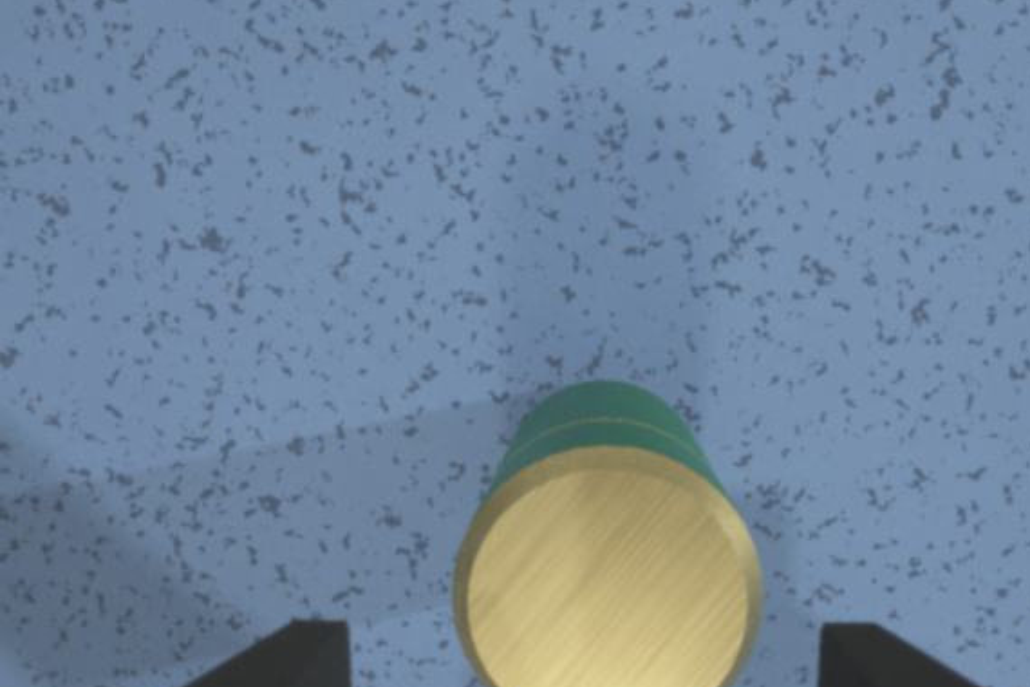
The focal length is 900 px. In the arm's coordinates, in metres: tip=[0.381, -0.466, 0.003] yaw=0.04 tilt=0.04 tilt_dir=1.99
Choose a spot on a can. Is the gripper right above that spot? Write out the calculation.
Can: pixel (606, 572)
Spot straight below the gripper: (589, 508)
Offset right in the image ≈ 0.003 m
Offset up in the image ≈ -0.013 m
Image right, in the arm's axes = (cos(yaw), sin(yaw)) = (cos(0.04), sin(0.04)) = (0.999, 0.040)
Image up, in the arm's axes = (-sin(yaw), cos(yaw)) = (-0.040, 0.999)
Move = offset right × image right + offset up × image up = 0.003 × (0.999, 0.040) + (-0.013) × (-0.040, 0.999) = (0.004, -0.013) m
New position = tip + move = (0.381, -0.466) + (0.004, -0.013) = (0.385, -0.479) m
Length of the move = √(0.004² + (-0.013)²) = 0.014 m
Lined up (within 0.02 m)? 0.014 < 0.02, so yes
